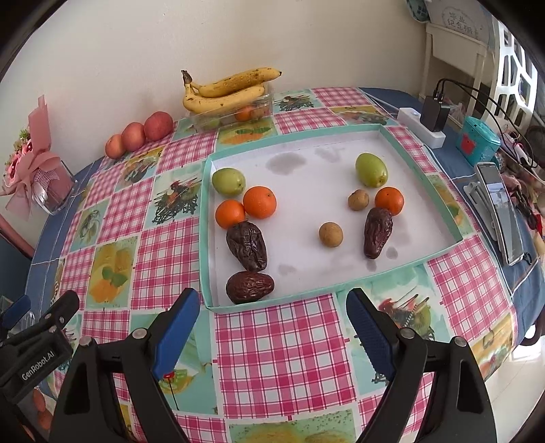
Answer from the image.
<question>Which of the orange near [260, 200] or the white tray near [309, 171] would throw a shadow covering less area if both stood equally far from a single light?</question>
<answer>The orange</answer>
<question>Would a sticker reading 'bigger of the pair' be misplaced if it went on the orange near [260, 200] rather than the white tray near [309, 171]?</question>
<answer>Yes</answer>
